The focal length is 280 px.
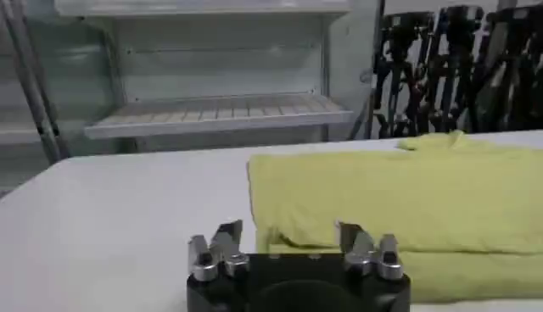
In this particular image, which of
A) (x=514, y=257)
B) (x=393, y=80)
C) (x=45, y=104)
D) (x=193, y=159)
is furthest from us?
(x=393, y=80)

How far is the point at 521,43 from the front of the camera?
3.773 ft

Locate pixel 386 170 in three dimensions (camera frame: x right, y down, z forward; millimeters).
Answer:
(171, 17, 420)

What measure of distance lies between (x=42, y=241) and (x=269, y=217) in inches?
9.38

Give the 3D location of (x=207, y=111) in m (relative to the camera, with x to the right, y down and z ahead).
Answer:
(-0.244, -0.181, 1.055)

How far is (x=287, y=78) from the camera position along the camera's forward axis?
4.159 feet

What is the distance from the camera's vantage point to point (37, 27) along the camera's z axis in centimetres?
74.4

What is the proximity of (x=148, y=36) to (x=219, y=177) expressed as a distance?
1.00 metres

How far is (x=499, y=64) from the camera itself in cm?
122.2

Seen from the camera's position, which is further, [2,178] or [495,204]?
[2,178]

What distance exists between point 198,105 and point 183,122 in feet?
0.75

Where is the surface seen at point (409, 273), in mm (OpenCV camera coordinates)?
(109, 90, 220)

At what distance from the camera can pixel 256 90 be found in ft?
4.18

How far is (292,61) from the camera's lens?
1.24 meters

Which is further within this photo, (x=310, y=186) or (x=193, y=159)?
(x=193, y=159)

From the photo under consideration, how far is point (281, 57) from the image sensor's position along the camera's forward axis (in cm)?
123.1

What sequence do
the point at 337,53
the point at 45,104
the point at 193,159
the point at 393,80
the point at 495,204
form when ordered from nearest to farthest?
the point at 495,204 → the point at 193,159 → the point at 45,104 → the point at 393,80 → the point at 337,53

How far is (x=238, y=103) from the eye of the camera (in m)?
1.15

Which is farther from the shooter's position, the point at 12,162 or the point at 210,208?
the point at 12,162

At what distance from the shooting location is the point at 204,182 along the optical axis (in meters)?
0.40

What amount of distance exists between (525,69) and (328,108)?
0.90 metres

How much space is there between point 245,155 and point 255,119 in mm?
463

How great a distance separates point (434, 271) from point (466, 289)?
0.02m
